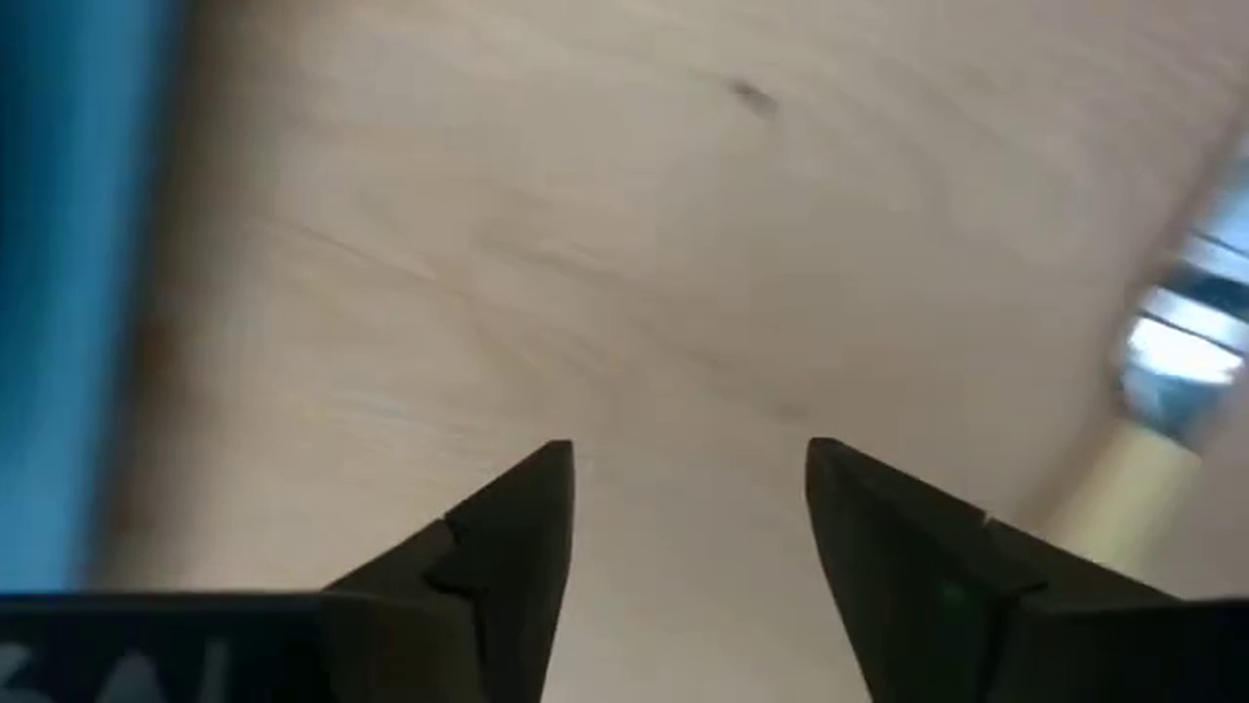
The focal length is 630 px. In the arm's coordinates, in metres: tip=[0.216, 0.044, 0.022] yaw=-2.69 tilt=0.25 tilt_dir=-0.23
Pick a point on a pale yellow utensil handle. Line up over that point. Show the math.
Pale yellow utensil handle: pixel (1113, 520)
Where the gripper would land: (702, 411)
Error right in the image ≈ 0.082 m
Error up in the image ≈ -0.016 m
Image right, in the arm's axes = (cos(yaw), sin(yaw)) = (cos(-2.69), sin(-2.69)) = (-0.900, -0.436)
Image up, in the arm's axes = (-sin(yaw), cos(yaw)) = (0.436, -0.900)
Move = error right * image right + error up * image up = 0.082 * (-0.900, -0.436) + (-0.016) * (0.436, -0.900) = (-0.081, -0.021) m
Target = tip + move = (0.216, 0.044) + (-0.081, -0.021) = (0.135, 0.023) m
Length of the move = sqrt((-0.081)^2 + (-0.021)^2) = 0.084 m
Already lined up (within 0.02 m)? 0.084 >= 0.02, so no
